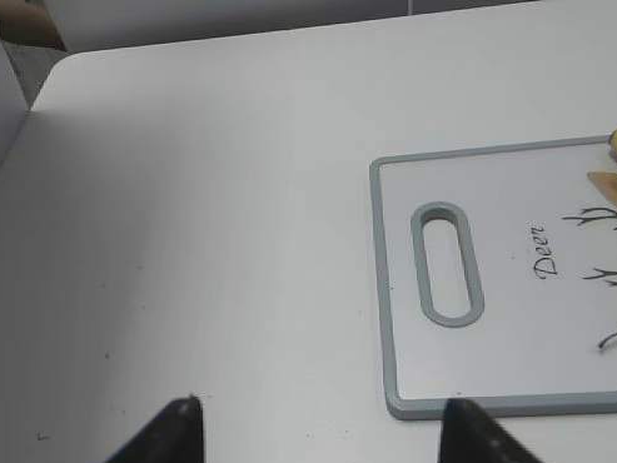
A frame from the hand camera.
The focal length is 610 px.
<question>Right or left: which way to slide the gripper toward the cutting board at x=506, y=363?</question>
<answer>Right, no doubt.</answer>
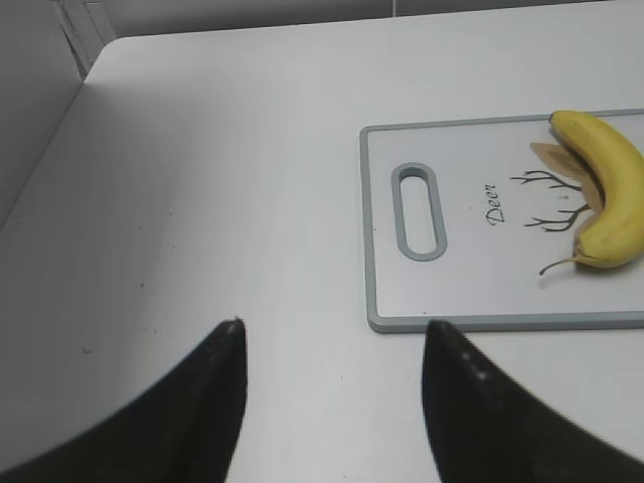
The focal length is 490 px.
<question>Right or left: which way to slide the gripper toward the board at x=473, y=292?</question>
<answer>Right, no doubt.</answer>
